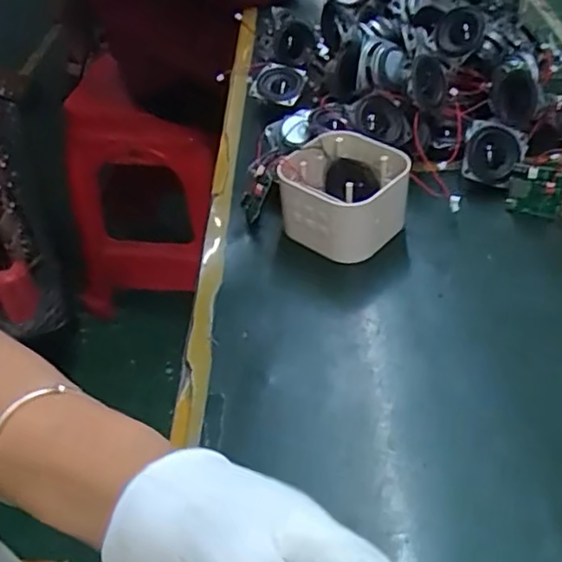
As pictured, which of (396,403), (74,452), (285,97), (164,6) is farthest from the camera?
(164,6)

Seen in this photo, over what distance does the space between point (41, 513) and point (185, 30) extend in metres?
0.779

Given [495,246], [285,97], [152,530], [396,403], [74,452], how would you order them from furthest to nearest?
[285,97] > [495,246] > [396,403] > [74,452] > [152,530]

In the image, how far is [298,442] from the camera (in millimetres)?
377

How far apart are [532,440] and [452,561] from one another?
8.8 centimetres

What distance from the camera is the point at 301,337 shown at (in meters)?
0.435

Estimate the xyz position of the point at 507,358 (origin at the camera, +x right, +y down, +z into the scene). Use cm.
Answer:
(15.3, 5.3, 40.5)

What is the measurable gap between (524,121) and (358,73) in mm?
159

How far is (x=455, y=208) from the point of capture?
0.503m

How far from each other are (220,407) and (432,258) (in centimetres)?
20.1

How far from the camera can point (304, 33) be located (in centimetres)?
65.7

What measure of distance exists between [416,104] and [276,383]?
0.943ft

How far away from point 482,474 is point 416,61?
371 millimetres

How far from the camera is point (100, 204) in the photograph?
1261mm

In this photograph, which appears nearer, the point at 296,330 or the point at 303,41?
the point at 296,330

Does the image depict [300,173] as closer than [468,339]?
No

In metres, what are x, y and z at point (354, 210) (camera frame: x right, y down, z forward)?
(0.055, -0.052, 0.448)

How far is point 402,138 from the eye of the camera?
0.524 metres

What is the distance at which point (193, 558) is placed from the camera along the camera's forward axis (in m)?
0.241

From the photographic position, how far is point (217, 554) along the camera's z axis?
0.777ft

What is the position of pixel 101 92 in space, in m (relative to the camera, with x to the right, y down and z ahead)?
(-0.314, -0.335, 1.123)

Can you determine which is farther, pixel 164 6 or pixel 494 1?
pixel 164 6

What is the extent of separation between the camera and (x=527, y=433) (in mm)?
359
